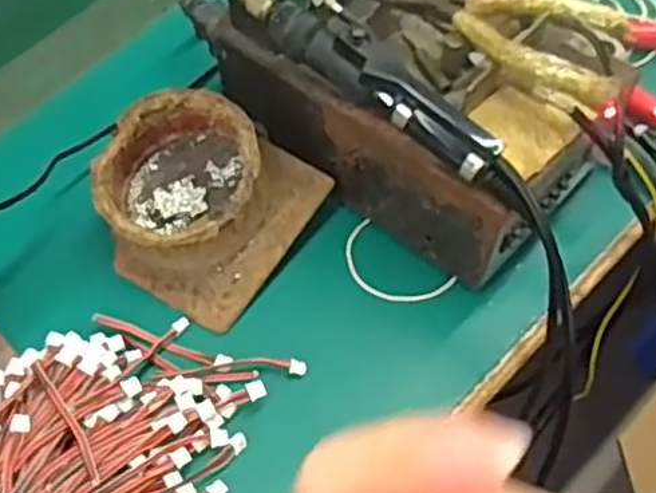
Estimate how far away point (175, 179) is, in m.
0.382
